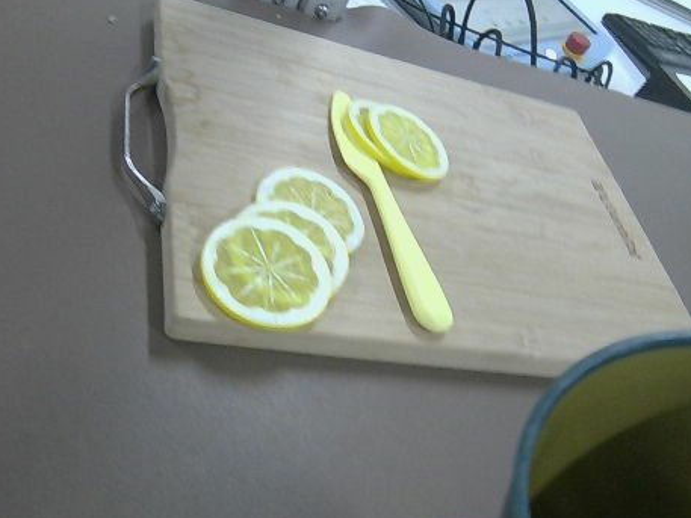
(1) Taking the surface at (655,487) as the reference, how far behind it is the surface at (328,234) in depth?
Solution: 17.6cm
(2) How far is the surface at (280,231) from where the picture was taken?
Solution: 32.1cm
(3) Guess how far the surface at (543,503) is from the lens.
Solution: 16.6cm
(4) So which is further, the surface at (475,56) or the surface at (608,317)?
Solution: the surface at (475,56)
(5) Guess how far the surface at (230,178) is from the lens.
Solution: 34.6cm
